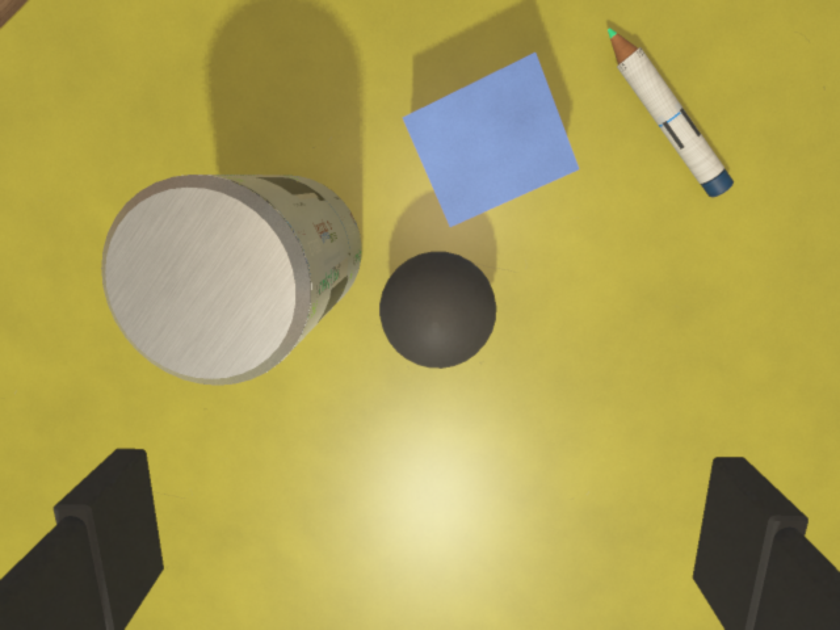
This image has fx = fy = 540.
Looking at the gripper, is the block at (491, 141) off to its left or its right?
Right.

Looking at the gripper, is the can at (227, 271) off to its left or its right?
Left.

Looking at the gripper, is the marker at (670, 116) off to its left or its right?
Right.

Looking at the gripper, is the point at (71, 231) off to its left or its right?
Left.

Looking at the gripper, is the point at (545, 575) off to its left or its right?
Right.

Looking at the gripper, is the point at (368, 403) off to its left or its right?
Left.

